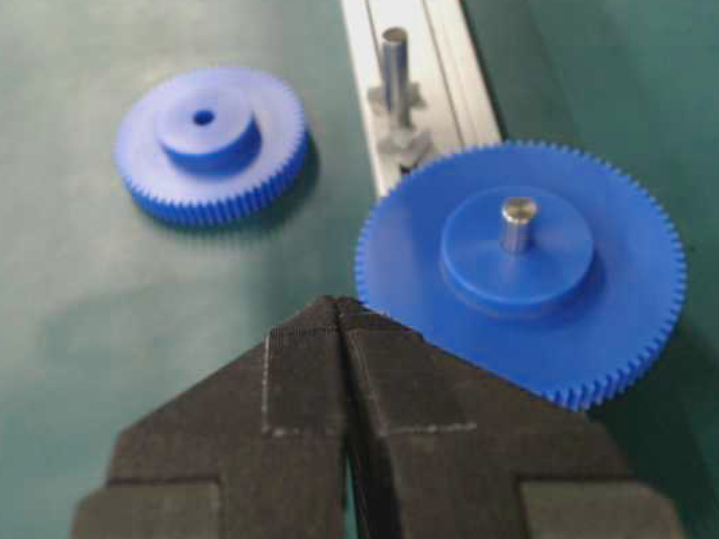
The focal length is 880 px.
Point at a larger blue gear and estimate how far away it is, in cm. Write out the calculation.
Location: (571, 317)
Endpoints: (393, 192), (672, 327)
Apparent span = √((672 - 393)² + (327 - 192)²) = 310 px
Actual span ≈ 11.2 cm
Depth = focal length · actual span / apparent span = 880 · 11.2 / 310 = 31.8 cm
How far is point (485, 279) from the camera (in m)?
0.298
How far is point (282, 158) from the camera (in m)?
0.393
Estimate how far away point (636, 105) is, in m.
0.400
